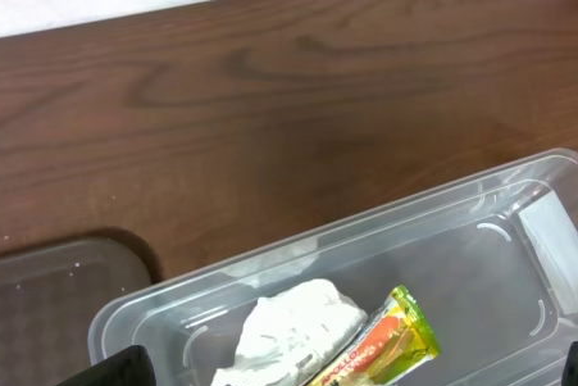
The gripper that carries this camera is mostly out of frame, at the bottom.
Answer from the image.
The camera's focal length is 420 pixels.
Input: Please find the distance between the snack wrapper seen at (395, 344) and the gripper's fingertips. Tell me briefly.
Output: About 0.194 m.
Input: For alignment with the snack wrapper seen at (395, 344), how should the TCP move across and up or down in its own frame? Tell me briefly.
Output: You'd move 0.030 m to the right and 0.116 m down.
